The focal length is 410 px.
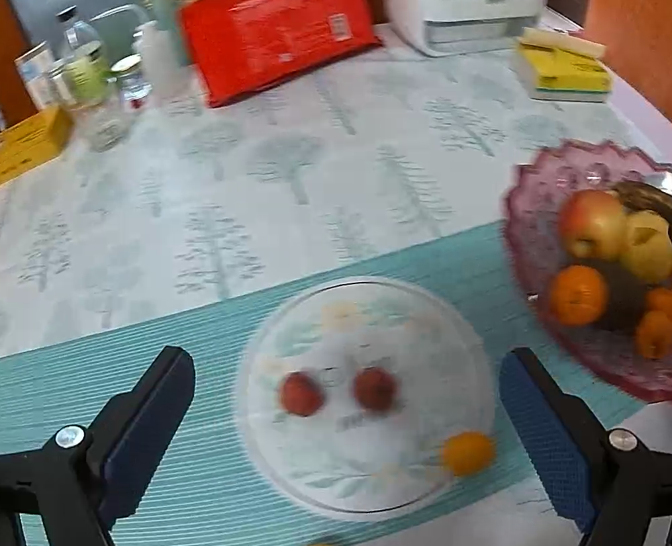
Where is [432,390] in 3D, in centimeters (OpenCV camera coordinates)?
(7.3, 9.1, 30.3)

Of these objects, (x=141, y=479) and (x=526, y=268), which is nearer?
(x=141, y=479)

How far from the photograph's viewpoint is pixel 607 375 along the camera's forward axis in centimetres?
22.2

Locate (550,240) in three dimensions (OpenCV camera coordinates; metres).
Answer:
(0.195, -0.026, 0.339)

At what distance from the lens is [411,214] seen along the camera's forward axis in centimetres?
40.0

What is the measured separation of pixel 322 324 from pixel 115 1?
2.149 feet

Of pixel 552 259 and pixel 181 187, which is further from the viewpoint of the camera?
pixel 181 187

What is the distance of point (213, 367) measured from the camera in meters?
0.328

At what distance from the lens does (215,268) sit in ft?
1.261

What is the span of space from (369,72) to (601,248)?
421 mm

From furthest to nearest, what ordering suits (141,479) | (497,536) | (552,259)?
(552,259)
(497,536)
(141,479)

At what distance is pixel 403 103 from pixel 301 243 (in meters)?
0.255

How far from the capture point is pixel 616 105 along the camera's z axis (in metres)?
0.485

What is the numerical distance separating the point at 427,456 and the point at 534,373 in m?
0.210

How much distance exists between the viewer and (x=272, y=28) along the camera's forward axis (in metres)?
0.489

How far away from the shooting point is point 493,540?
0.232m

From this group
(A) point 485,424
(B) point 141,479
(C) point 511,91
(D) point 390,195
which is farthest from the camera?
(C) point 511,91

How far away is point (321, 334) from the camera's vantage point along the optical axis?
1.110ft

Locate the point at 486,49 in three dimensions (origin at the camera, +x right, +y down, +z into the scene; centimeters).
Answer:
(24.9, -36.5, 57.7)

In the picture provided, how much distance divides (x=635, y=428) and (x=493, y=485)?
13.3 centimetres

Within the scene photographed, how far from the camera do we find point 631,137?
443 millimetres

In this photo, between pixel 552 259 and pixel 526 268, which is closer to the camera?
pixel 526 268

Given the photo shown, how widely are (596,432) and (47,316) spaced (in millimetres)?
470
